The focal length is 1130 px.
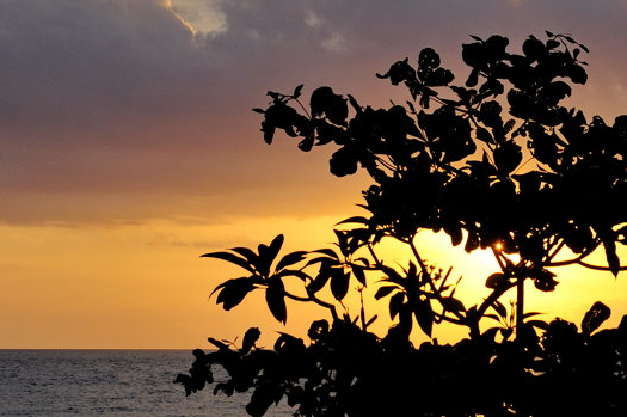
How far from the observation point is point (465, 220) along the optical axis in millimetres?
8345

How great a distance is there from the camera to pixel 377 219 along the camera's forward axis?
8552mm

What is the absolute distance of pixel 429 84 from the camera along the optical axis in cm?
918

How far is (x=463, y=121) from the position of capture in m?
8.90

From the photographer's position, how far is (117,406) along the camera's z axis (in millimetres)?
81465

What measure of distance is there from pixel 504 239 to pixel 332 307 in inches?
60.7

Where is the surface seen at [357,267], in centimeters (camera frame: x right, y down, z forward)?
(32, 42, 810)

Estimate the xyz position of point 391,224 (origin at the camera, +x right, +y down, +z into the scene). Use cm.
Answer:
(60, 12, 872)

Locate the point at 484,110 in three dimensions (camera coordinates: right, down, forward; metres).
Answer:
(1.37, -0.79, 9.01)

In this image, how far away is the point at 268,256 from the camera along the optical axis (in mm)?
7981

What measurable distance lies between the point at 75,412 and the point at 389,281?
70249 millimetres

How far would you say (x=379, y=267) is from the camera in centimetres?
834

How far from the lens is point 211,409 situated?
3086 inches

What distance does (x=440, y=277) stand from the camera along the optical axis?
884 cm

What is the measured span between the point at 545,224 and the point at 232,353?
2.85 metres

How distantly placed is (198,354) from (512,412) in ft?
8.97

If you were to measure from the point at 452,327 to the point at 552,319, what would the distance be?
109 cm

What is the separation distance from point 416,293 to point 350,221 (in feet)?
2.81
